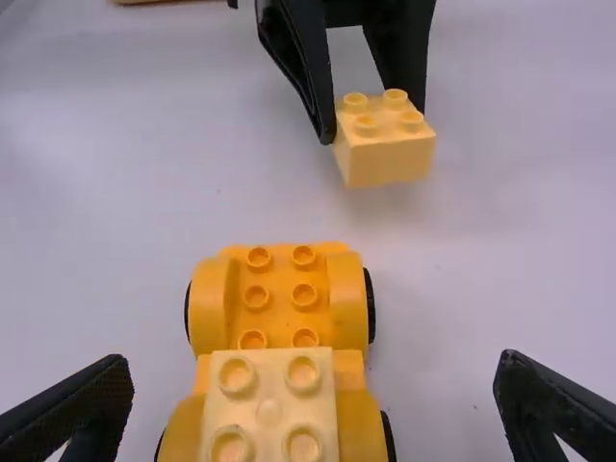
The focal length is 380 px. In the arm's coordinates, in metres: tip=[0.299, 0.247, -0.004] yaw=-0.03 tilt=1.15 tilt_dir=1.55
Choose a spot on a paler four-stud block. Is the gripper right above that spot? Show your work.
Paler four-stud block: at (269, 410)
Spot straight below the gripper: (311, 373)
Gap right in the image ≈ -0.010 m
Gap up in the image ≈ -0.010 m
Image right, in the arm's axes = (cos(yaw), sin(yaw)) = (cos(-0.03), sin(-0.03)) = (1.000, -0.030)
Image up, in the arm's axes = (-sin(yaw), cos(yaw)) = (0.030, 1.000)
Move = gap right × image right + gap up × image up = -0.010 × (1.000, -0.030) + (-0.010) × (0.030, 1.000) = (-0.010, -0.010) m
Goal = tip + move = (0.299, 0.247) + (-0.010, -0.010) = (0.289, 0.237) m
Length of the move = √((-0.010)² + (-0.010)²) = 0.014 m
Lined up (within 0.02 m)? 0.014 < 0.02, so yes
